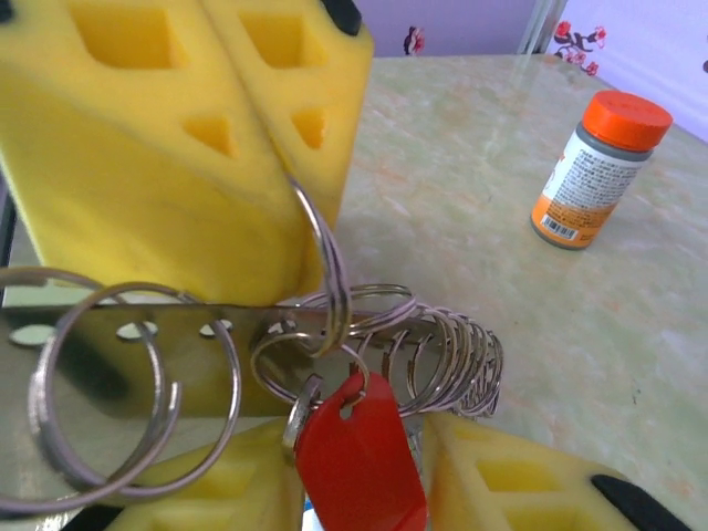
If this image were shown on a transparent display and viewed from its back, is the red tag at (355, 464) to the left or right of the bottle at (617, 133)? Format: JSON
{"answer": "right"}
If you spun the picture half a turn, which of the bottle at (617, 133) or the red tag at (355, 464) would sit lower in the frame? Format: JSON
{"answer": "the bottle"}
Suppose a sound pulse were emitted from the camera. Which would it hit later, the bottle at (617, 133) or the red tag at (355, 464)? Format: JSON
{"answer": "the bottle"}
Which half of the picture would contain the bottle at (617, 133), left or right, after a flip that keeps the left and right edges where they are? Format: JSON
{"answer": "right"}
